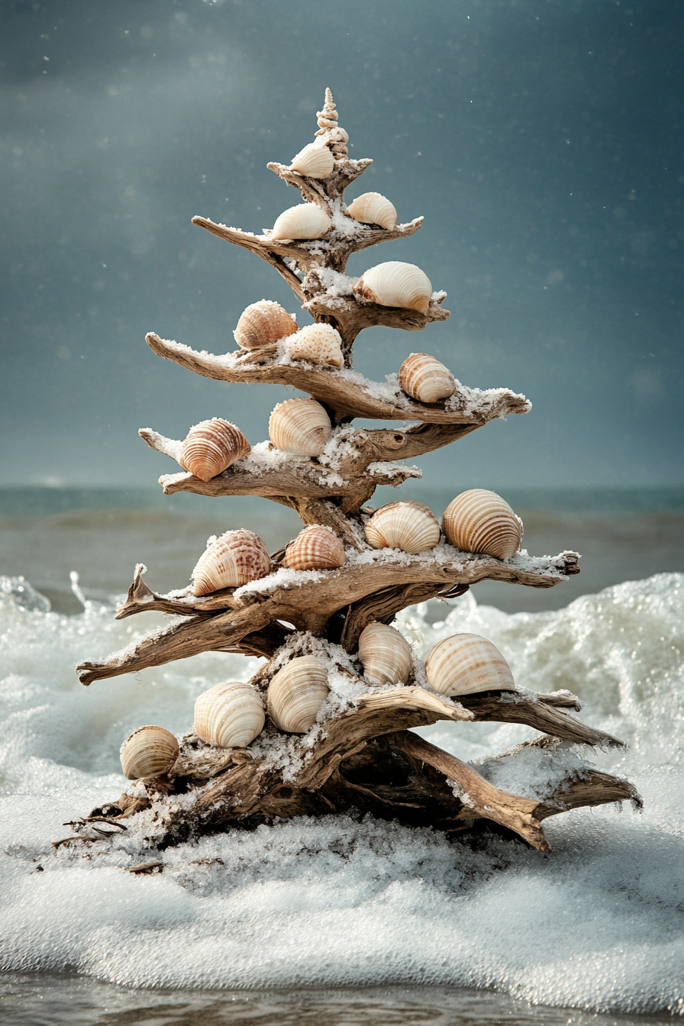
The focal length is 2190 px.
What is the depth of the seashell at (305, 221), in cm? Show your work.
Opposite edges: (274, 223), (331, 222)
Actual size ≈ 4.6 cm
Apparent size = √((331 − 274)² + (223 − 222)²) = 57 px
Distance from the camera = focal length × actual size ÷ apparent size = 2190 × 4.6 ÷ 57 = 176.7 cm
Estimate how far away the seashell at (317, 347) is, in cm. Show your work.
Opposite edges: (285, 342), (341, 351)
Actual size ≈ 4.6 cm
Apparent size = √((341 − 285)² + (351 − 342)²) = 57 px
Distance from the camera = focal length × actual size ÷ apparent size = 2190 × 4.6 ÷ 57 = 176.7 cm
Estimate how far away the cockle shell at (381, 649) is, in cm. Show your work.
Opposite edges: (380, 623), (380, 685)
Actual size ≈ 4.9 cm
Apparent size = 685 − 623 = 62 px
Distance from the camera = focal length × actual size ÷ apparent size = 2190 × 4.9 ÷ 62 = 173.1 cm
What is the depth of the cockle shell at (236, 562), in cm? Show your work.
Opposite edges: (192, 575), (270, 556)
Actual size ≈ 6.4 cm
Apparent size = √((270 − 192)² + (575 − 556)²) = 80 px
Distance from the camera = focal length × actual size ÷ apparent size = 2190 × 6.4 ÷ 80 = 175.2 cm
